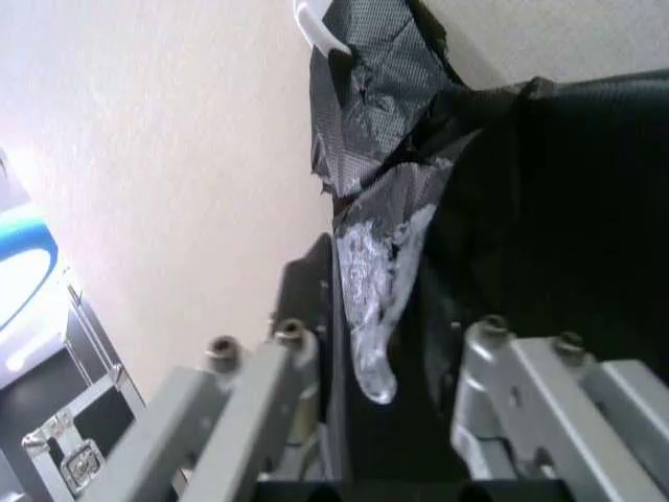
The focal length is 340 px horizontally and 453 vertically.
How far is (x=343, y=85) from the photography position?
0.12 m

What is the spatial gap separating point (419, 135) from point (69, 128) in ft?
1.52

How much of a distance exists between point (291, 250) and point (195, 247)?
0.13 meters

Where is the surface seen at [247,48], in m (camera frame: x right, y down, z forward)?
(-0.053, -0.097, 0.214)

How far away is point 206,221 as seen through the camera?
30.4 centimetres

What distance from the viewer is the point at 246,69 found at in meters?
0.22

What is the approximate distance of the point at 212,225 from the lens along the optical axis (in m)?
0.30

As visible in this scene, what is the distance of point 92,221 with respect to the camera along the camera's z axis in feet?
1.54

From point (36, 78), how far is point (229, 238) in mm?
338

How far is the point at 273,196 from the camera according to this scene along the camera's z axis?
9.54 inches

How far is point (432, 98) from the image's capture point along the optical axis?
0.377ft

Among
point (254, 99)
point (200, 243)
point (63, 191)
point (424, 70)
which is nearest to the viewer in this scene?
point (424, 70)

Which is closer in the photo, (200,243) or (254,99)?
(254,99)

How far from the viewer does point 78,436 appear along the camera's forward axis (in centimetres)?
87.5

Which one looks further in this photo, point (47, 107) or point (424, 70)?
point (47, 107)

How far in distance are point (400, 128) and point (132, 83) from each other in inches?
11.34

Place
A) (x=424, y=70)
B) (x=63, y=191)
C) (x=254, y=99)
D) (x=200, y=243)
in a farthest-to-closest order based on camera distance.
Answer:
(x=63, y=191), (x=200, y=243), (x=254, y=99), (x=424, y=70)

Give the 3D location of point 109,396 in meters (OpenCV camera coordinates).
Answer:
(-0.616, 0.303, 0.936)

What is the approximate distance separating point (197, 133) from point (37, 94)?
0.32 m

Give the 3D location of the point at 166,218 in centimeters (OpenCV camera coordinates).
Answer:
(-16.7, -2.6, 34.5)

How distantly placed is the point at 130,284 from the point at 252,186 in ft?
1.02

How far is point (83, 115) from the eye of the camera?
1.246ft

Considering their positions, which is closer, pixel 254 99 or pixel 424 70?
pixel 424 70
